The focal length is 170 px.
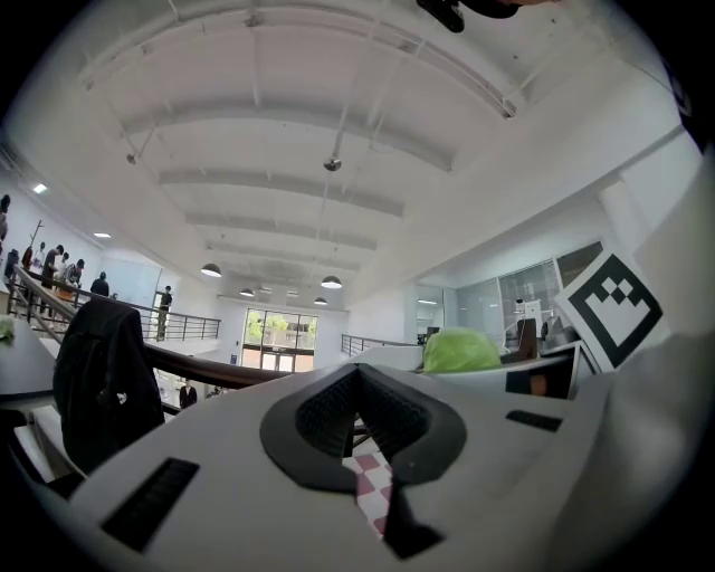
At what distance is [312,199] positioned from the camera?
3.013 meters

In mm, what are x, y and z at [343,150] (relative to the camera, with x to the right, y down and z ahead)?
(-194, -1946, 2058)

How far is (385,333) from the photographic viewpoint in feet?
12.478

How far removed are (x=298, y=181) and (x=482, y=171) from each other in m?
2.871

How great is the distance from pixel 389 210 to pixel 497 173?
2.034m

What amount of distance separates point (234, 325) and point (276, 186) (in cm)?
500.8

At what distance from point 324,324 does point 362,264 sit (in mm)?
2543

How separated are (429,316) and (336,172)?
365.9cm

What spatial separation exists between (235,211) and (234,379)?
416.5cm

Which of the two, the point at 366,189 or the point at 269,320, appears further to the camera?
the point at 269,320

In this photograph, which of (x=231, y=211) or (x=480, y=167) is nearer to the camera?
(x=480, y=167)

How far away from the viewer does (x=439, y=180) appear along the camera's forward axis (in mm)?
2336

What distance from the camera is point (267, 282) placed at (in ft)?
18.574

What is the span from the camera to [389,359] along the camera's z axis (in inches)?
78.05

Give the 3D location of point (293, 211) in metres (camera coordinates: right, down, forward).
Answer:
(-1.372, -1.576, 3.347)

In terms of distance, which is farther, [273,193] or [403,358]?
[273,193]

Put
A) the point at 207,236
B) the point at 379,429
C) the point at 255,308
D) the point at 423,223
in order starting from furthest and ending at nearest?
the point at 255,308 → the point at 207,236 → the point at 423,223 → the point at 379,429

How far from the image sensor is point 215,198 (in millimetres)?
2721

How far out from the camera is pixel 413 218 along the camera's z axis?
2.999 metres

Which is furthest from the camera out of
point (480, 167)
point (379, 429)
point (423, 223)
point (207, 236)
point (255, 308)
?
point (255, 308)

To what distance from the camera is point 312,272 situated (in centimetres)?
536.5

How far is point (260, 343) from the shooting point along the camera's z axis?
5.302 metres

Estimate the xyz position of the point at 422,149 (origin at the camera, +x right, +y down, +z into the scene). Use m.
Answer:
(0.912, -1.884, 1.883)
